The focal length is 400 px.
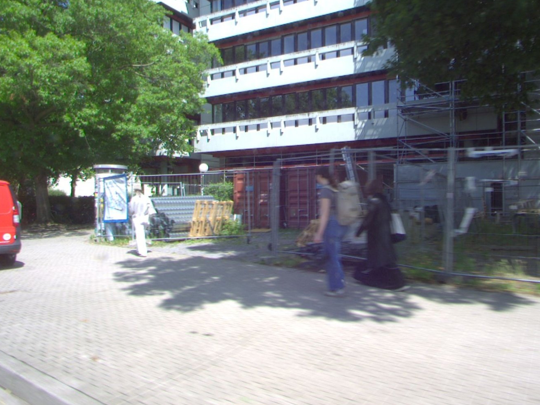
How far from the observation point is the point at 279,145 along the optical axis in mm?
31186

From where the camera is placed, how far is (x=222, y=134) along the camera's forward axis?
35599mm

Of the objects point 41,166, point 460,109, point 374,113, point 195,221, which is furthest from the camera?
point 374,113

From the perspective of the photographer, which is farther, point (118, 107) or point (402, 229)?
point (118, 107)

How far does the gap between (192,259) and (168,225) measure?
3.86 metres

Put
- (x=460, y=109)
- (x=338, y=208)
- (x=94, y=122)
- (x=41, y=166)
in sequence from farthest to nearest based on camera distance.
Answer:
(x=460, y=109) > (x=41, y=166) > (x=94, y=122) > (x=338, y=208)

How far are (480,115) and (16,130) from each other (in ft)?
81.7

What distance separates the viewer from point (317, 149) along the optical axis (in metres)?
30.6

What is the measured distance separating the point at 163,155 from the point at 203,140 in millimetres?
5747

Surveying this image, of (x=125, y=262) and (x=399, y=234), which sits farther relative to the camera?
(x=125, y=262)

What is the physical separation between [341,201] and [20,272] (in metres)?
6.57

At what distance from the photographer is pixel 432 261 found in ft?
26.0

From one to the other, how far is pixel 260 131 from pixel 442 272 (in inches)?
1047

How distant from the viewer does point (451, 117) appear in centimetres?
2436

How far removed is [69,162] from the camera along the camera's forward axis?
20.4 m

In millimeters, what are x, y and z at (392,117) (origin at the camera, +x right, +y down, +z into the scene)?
(8593, -5708, 27548)

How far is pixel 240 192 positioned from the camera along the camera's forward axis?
60.4ft

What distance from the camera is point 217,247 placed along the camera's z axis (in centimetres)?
1111

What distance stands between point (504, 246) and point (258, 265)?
6.81m

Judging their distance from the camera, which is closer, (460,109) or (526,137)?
(526,137)

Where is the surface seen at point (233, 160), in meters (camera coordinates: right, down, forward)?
(-3.61, -4.04, 40.30)

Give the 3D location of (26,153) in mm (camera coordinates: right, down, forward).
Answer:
(-10836, -2137, 19017)

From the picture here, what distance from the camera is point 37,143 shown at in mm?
19888
